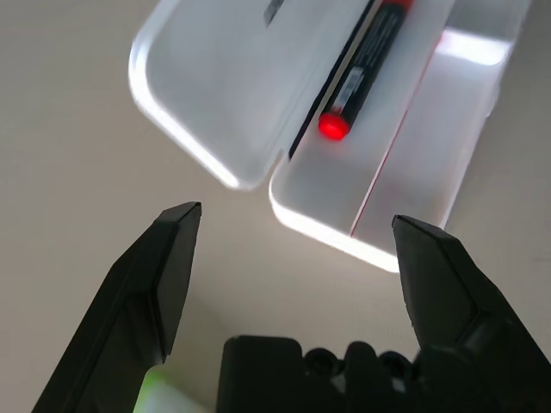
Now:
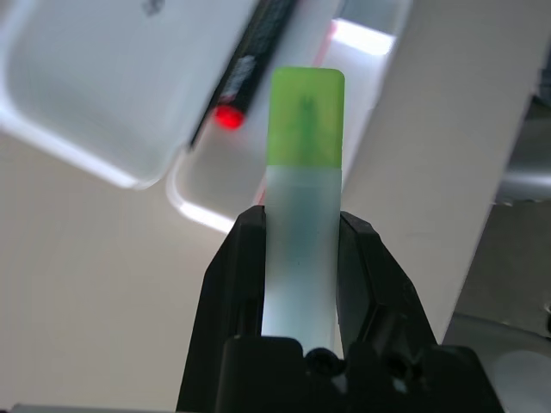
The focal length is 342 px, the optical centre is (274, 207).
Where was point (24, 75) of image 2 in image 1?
[165, 64]
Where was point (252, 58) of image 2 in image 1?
[361, 71]
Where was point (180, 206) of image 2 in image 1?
[275, 211]
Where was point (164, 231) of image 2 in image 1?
[259, 237]
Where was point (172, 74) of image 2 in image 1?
[281, 81]
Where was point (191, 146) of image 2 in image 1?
[290, 154]
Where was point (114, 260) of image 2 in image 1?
[206, 263]
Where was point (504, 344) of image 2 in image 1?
out of view
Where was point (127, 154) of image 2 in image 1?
[236, 153]
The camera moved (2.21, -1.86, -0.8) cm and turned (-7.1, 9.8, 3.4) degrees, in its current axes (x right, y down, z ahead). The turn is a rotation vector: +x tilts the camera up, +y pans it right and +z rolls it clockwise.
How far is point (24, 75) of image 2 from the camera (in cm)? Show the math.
In image 1: (165, 64)
Lens distortion: small
Corrected for the turn = (165, 64) rotated by (7.1, -9.8, -3.4) degrees = (75, 7)
Parallax in y = 7 − 75 = -68 px
Pixels from centre = 7 − 207 = -200 px
Depth = (focal length × move down − pixels from centre × move ahead) ÷ parallax = (342 × (-1.86) − (-200) × (-0.8)) ÷ (-68) = (-636.12 − 160) ÷ (-68) = -796.12 ÷ (-68) = 11.7 cm
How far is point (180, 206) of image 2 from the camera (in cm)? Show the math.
In image 1: (275, 211)
Lens distortion: small
Corrected for the turn = (275, 211) rotated by (7.1, -9.8, -3.4) degrees = (215, 170)
Parallax in y = 170 − 206 = -36 px
Pixels from centre = 170 − 207 = -37 px
Depth = (focal length × move down − pixels from centre × move ahead) ÷ parallax = (342 × (-1.86) − (-37) × (-0.8)) ÷ (-36) = (-636.12 − 29.6) ÷ (-36) = -665.72 ÷ (-36) = 18.5 cm
